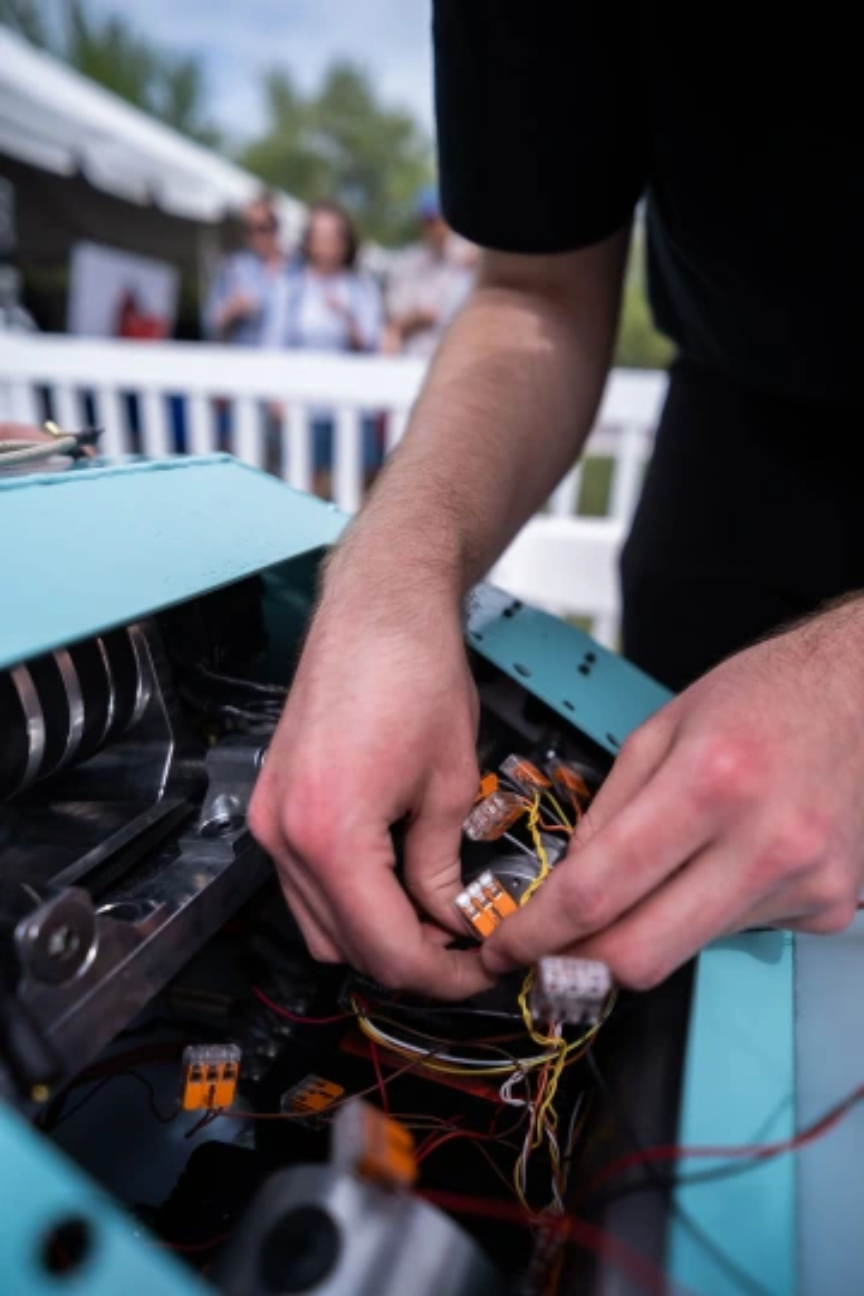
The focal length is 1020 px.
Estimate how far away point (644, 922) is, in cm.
35.4
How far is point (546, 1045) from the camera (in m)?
0.437
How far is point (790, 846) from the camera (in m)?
0.346
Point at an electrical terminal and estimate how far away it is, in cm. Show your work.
Pixel: (373, 1146)
Edge pixels: (339, 1114), (414, 1182)
Span in the image = sqrt((414 - 339)^2 + (1182 - 1114)^2) = 101 px
Physical span: about 3.0 cm
Depth = focal length * physical span / span in the image = 1020 * 3.0 / 101 = 30.3 cm
